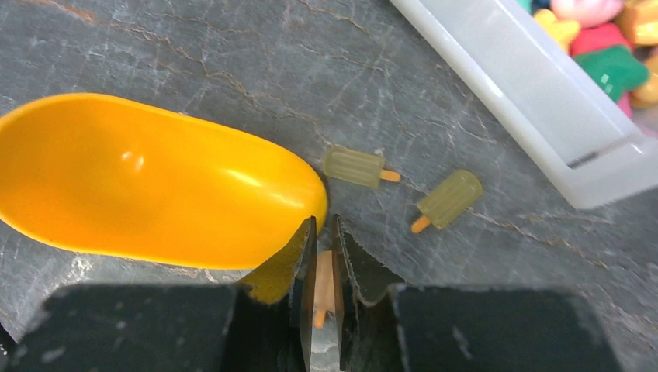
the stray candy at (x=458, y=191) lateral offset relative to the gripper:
0.058 meters to the right
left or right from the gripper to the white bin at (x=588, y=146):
Right
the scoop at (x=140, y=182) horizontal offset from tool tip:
0.078 meters to the left
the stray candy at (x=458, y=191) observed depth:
0.144 meters
